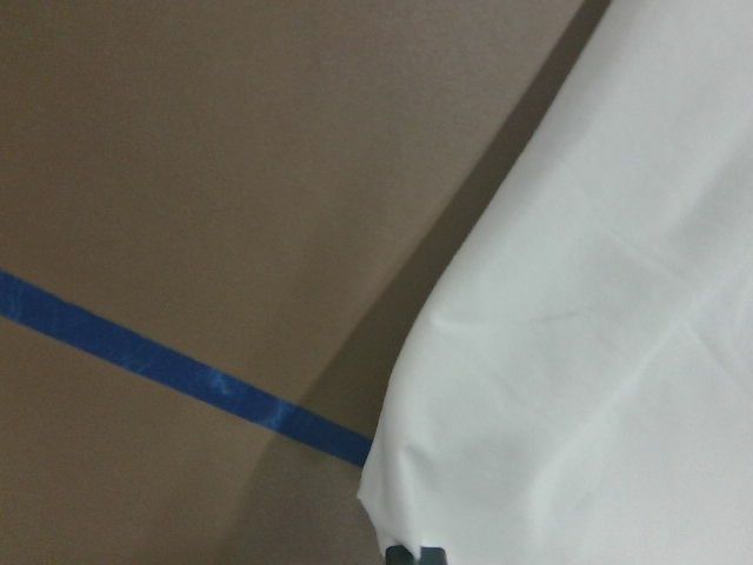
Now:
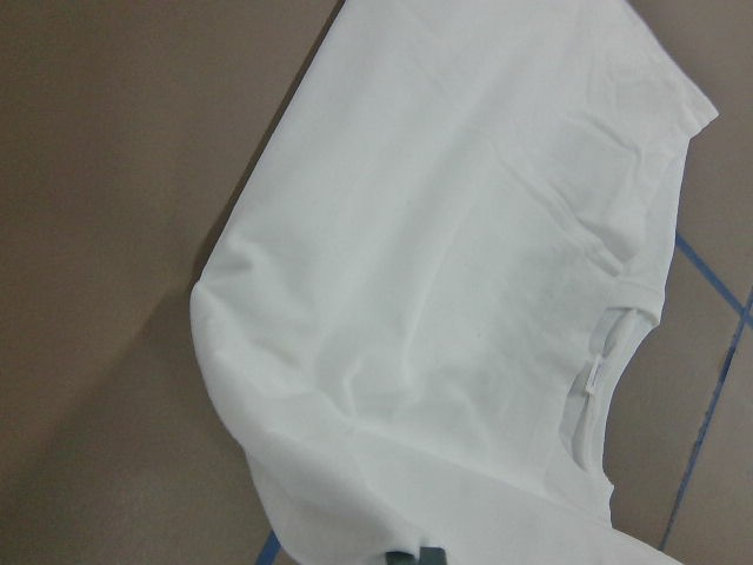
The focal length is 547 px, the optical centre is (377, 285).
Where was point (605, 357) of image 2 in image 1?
out of view
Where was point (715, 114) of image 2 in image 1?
out of view
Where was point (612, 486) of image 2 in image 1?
out of view
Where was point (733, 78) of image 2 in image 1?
out of view
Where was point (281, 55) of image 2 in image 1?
out of view
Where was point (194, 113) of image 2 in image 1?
out of view
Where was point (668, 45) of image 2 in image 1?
out of view
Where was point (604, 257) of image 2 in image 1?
out of view
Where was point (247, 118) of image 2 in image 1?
out of view
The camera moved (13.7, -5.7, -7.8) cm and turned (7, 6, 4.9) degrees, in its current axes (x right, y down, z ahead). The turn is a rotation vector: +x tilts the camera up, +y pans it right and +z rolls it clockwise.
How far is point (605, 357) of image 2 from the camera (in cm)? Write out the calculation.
In image 1: out of view, so can't triangulate
Depth by eye ≈ 45.0 cm
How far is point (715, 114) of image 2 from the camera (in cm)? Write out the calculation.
In image 1: out of view, so can't triangulate
Depth by eye ≈ 49.8 cm
